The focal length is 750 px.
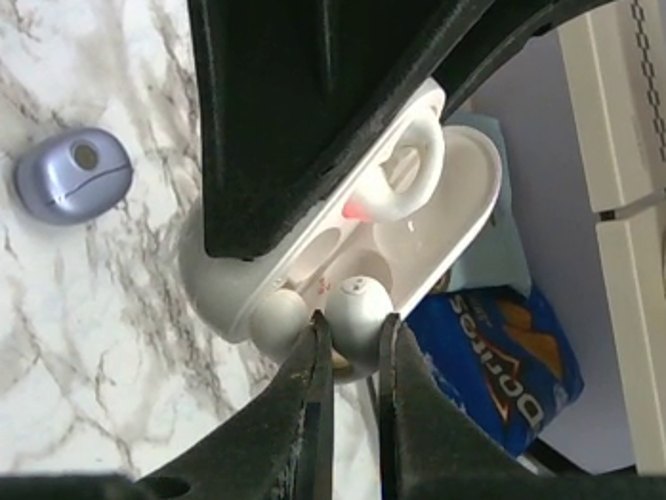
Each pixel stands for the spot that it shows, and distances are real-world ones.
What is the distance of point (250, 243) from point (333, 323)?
21mm

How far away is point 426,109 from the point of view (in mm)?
149

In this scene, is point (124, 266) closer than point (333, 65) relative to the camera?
No

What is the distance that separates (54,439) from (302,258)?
301 mm

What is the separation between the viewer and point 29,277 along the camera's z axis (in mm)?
403

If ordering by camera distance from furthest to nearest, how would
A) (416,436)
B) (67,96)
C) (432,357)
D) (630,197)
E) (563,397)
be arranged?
(563,397) → (432,357) → (630,197) → (67,96) → (416,436)

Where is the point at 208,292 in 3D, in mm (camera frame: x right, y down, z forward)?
(-24, 8, 149)

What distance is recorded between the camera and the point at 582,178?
76.4cm

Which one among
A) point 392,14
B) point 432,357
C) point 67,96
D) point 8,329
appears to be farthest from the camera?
point 432,357

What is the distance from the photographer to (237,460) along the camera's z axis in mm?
82

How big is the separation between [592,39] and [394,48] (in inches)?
15.26

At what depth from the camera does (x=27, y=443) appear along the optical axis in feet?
1.283

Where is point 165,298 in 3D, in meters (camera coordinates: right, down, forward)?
(-0.103, 0.030, 0.472)

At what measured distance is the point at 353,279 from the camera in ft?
0.477

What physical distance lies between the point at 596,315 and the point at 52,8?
1.939ft

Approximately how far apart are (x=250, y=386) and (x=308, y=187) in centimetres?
40.0

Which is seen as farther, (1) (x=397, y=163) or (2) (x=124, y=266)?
(2) (x=124, y=266)

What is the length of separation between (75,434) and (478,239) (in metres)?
0.377

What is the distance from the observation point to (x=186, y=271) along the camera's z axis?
152 millimetres

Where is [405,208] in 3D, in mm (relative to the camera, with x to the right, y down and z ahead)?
(15, -8, 149)

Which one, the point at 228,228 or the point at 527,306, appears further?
the point at 527,306

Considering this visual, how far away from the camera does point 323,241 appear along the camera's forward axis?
6.09 inches

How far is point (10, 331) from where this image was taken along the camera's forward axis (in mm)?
392
